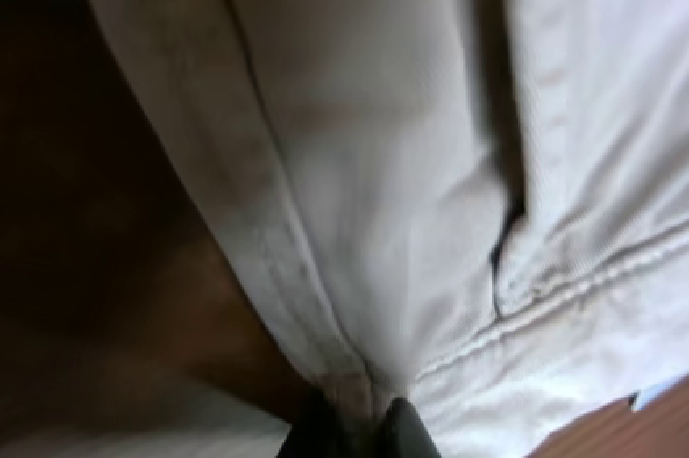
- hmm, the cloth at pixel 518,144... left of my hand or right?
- Right.
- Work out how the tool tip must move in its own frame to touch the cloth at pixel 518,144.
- Right by 0.027 m, up by 0.047 m and forward by 0.016 m.
